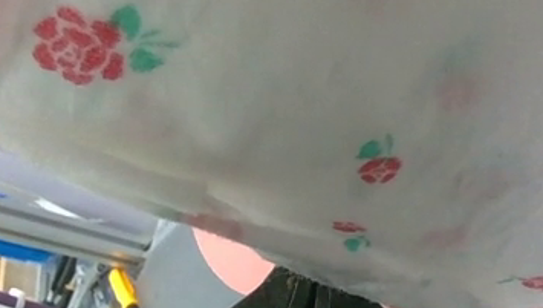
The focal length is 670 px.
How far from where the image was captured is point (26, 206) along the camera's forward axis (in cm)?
73.9

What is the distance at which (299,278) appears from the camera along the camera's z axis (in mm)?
114

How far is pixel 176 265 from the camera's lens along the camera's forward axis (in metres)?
0.701

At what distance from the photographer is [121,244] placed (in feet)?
2.533

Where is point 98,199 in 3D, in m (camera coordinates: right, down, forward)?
(-0.185, 0.050, 0.746)

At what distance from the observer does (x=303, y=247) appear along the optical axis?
12.1cm

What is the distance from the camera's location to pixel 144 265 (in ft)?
2.515

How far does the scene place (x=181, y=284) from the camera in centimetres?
68.0

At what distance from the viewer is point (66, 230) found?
2.468ft

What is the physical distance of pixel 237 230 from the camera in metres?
0.119
